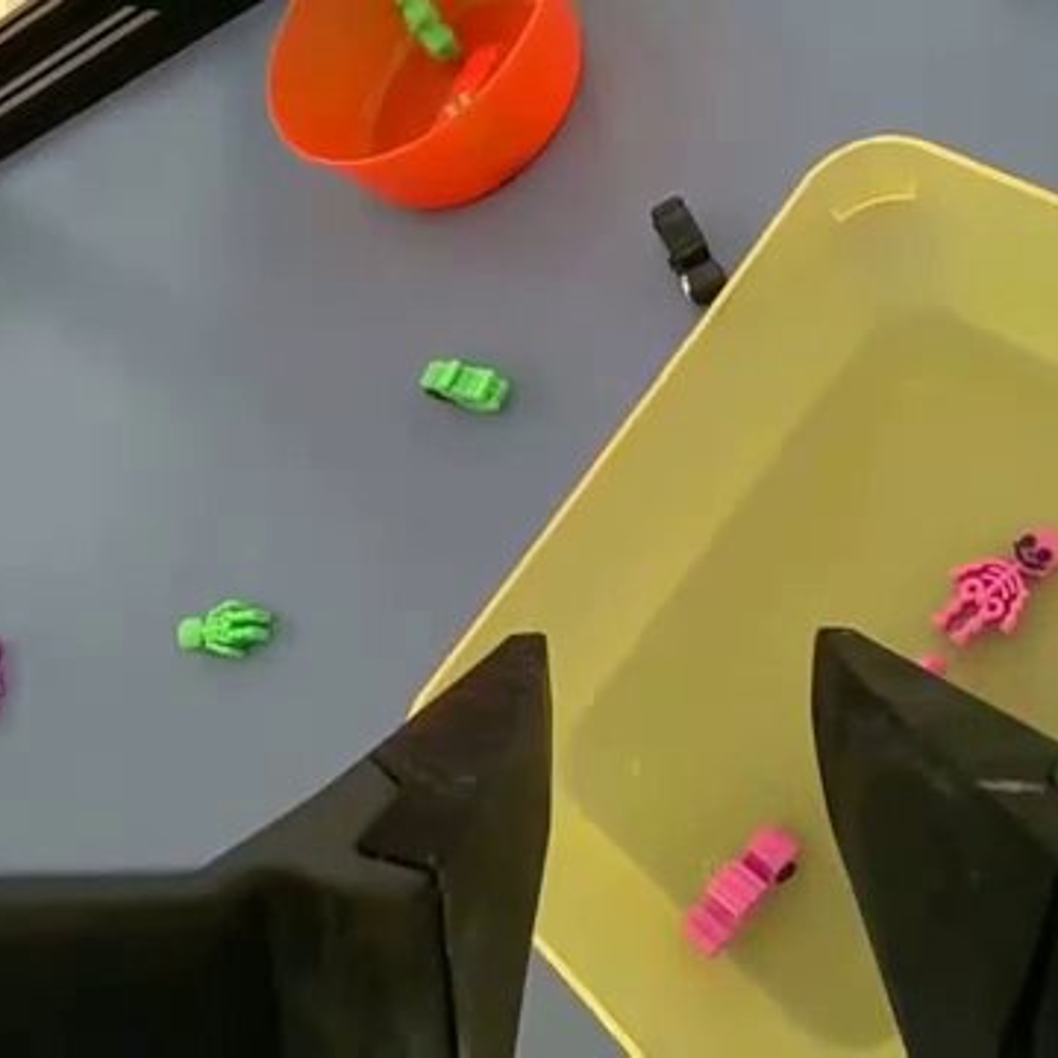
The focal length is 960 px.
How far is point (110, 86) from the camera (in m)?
0.48
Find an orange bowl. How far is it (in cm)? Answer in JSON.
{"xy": [471, 130], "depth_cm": 31.3}
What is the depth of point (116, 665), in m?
0.36
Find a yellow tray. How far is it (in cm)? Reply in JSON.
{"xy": [977, 368], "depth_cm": 25.1}
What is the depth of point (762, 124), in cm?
30.5
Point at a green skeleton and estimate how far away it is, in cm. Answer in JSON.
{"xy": [224, 633], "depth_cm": 32.9}
